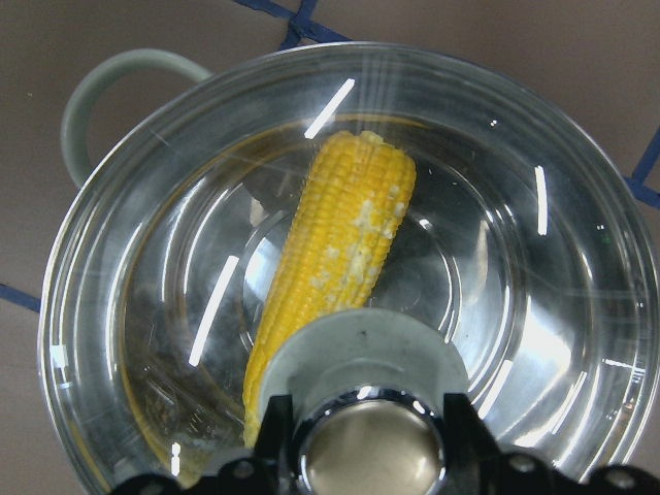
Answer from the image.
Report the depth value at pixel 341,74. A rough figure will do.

about 0.19 m

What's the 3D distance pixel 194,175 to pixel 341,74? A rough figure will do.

about 0.07 m

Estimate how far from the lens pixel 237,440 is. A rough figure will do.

about 0.25 m

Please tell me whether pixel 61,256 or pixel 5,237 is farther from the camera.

pixel 5,237

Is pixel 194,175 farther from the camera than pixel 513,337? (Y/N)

N

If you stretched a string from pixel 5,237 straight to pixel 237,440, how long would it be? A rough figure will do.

about 0.21 m

